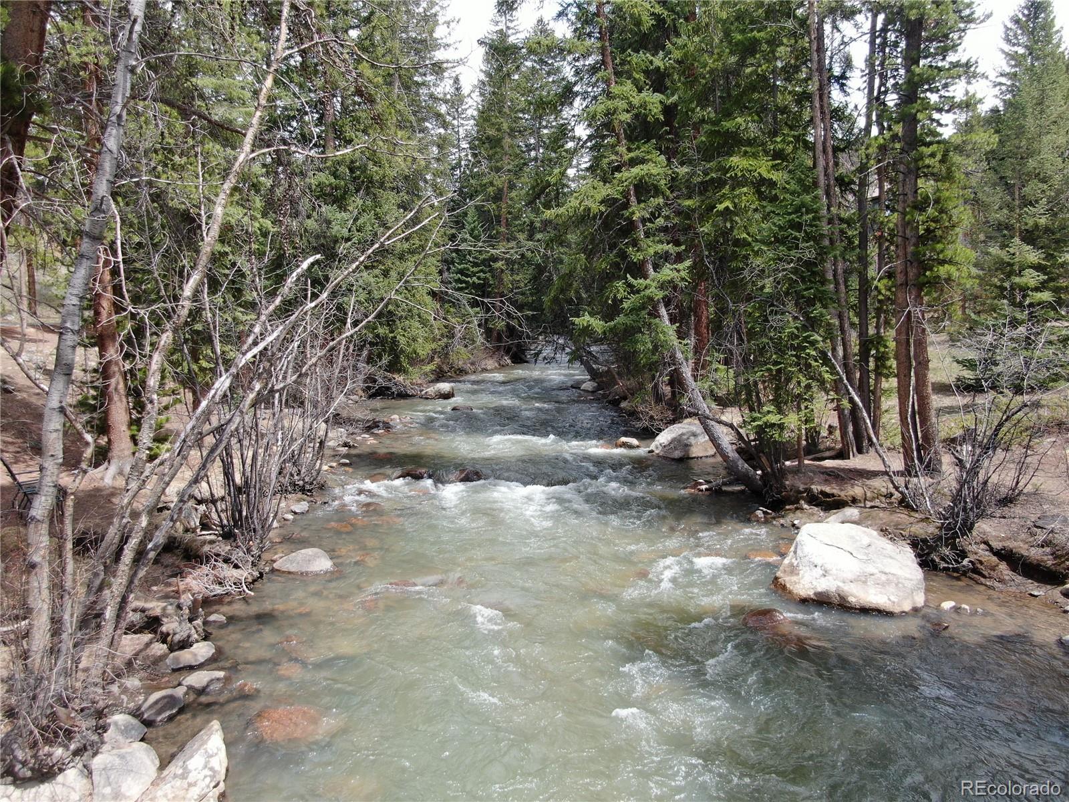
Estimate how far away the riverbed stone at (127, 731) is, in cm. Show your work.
Endpoints: (105, 731), (147, 731)
Actual size: about 31.7 cm
Apparent size = 147 - 105 = 42 px
Focal length: about 590 px
Distance = focal length * actual size / apparent size = 590 * 31.7 / 42 = 445.3 cm
